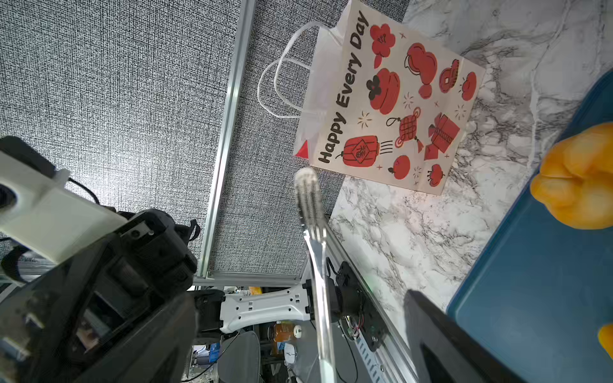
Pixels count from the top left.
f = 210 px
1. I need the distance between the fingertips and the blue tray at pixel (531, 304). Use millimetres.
339 millimetres
